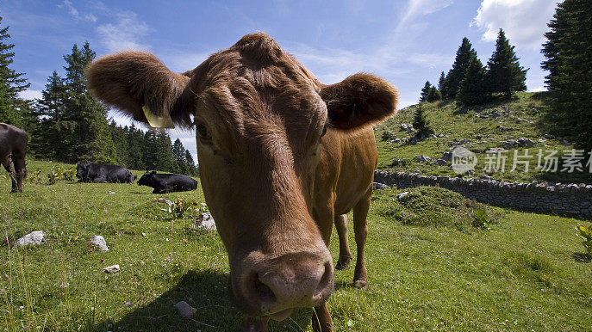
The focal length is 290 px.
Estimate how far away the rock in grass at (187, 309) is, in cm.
354.1
